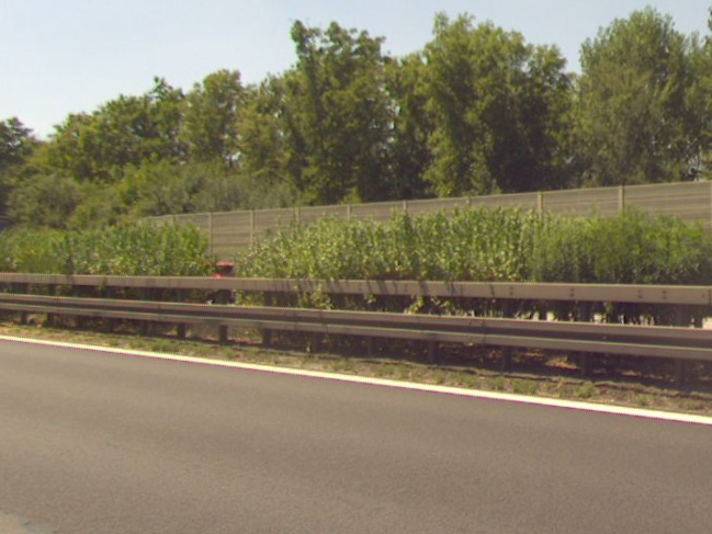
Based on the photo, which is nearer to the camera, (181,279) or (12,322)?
(181,279)

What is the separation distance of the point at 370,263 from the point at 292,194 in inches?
2131

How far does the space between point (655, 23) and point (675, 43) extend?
1824mm

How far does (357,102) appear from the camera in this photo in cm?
5969

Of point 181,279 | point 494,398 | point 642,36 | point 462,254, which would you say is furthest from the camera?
point 642,36

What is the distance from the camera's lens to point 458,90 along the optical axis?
5096 centimetres

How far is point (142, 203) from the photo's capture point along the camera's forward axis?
7189cm

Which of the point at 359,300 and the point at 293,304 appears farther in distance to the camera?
the point at 293,304

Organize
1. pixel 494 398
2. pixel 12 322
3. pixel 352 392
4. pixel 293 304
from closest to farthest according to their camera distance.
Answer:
pixel 494 398, pixel 352 392, pixel 293 304, pixel 12 322

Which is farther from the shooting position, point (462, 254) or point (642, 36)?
point (642, 36)

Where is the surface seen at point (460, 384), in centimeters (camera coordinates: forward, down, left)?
(1291, 134, -123)

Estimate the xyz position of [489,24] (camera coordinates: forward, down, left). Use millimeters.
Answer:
(49981, -10846, -6112)

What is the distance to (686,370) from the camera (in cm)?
670

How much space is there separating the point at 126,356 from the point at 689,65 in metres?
38.8

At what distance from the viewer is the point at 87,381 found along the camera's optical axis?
47.9 feet

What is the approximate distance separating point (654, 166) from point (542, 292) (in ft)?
107

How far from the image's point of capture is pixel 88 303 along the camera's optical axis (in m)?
21.5

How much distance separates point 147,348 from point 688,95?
35403 millimetres

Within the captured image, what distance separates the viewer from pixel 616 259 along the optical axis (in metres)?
12.2

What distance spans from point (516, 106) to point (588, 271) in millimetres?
37345

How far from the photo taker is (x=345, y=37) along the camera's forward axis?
6301 centimetres

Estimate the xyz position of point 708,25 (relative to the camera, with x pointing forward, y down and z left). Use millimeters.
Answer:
(48386, -10916, -16097)

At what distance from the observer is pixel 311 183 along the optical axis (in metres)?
63.8
